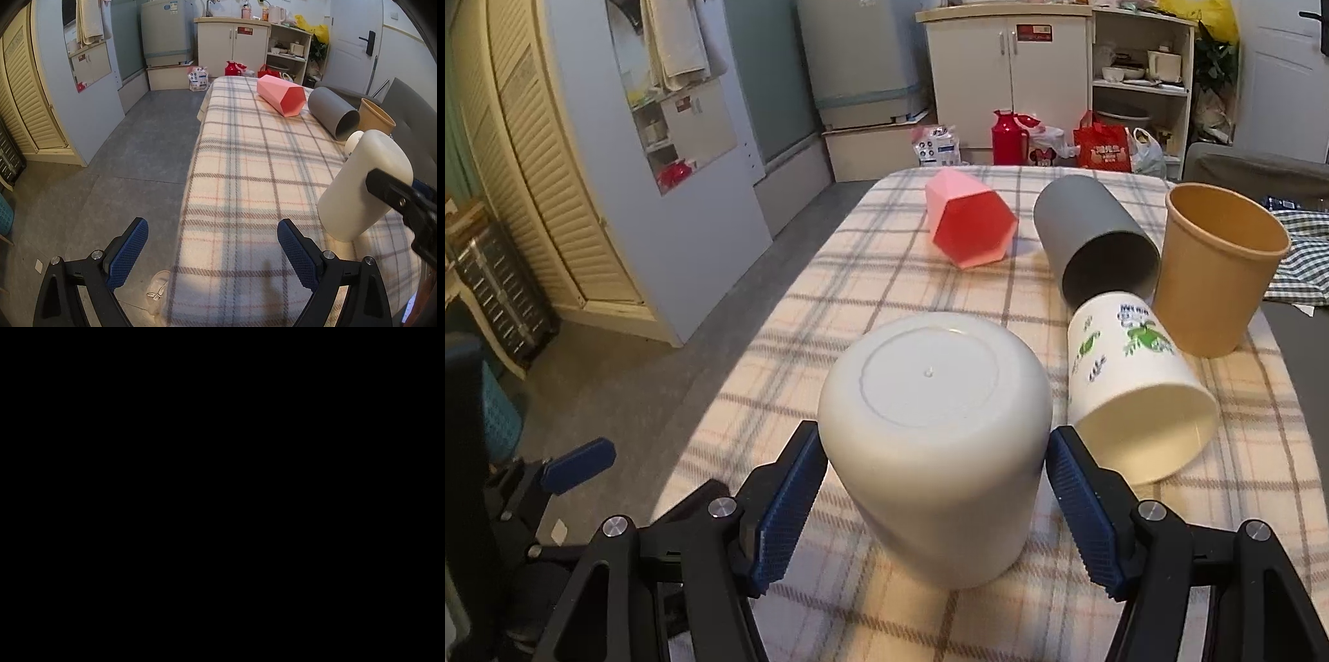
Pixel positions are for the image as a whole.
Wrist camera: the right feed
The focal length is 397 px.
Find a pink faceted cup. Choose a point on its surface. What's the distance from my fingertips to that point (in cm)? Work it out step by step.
Where the fingertips would meet: at (942, 435), depth ≈ 12.9 cm
Pink faceted cup: at (971, 223), depth ≈ 29.5 cm
Forward = object depth − fingertip depth = 29.5 − 12.9 = 16.6 cm
Right of the fingertips ≈ 2.4 cm
Down from the fingertips ≈ -11.6 cm
Distance = √(forward² + right² + down²) = √(16.6² + 2.4² + (-11.6)²) = 20.4 cm
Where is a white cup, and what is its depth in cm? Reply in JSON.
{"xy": [939, 448], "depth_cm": 9.1}
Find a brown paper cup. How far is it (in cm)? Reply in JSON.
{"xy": [1218, 273], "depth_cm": 17.8}
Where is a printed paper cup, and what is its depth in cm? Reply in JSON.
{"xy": [1138, 393], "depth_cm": 13.5}
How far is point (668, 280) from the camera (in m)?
1.017
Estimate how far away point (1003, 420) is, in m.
0.095
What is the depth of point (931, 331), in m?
0.121
